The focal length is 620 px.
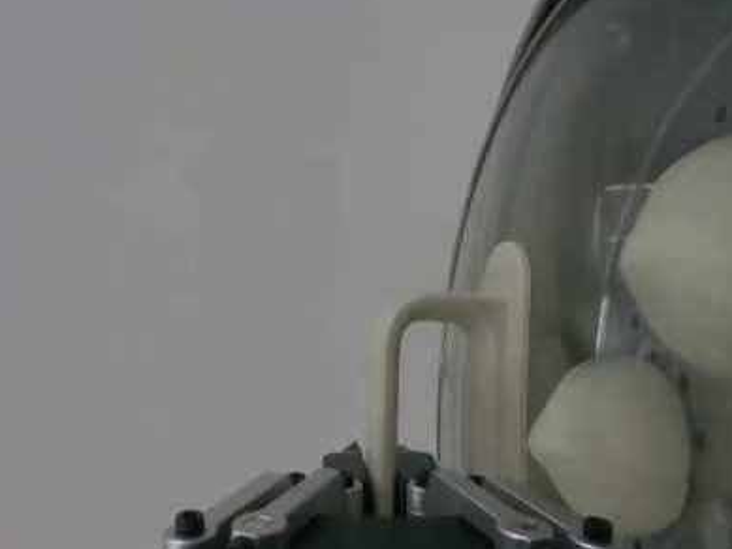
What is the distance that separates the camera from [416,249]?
1.653 feet

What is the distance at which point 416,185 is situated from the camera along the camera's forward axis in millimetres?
503

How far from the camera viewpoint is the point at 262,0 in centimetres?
49.9

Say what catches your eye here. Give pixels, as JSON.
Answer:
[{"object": "cover", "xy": [450, 393]}]

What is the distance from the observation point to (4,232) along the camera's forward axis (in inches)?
19.40

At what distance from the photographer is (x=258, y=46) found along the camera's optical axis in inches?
19.59

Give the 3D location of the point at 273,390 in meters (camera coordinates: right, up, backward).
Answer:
(-0.075, -0.094, -0.497)

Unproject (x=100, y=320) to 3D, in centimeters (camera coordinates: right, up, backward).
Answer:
(-21.5, -3.7, -49.3)

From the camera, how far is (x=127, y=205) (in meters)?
0.50

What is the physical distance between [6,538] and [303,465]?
24.3 cm

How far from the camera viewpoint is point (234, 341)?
49.8cm

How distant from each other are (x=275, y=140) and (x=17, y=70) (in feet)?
0.69

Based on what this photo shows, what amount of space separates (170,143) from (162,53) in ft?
0.23

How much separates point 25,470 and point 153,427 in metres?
0.11

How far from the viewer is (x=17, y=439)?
48.0cm
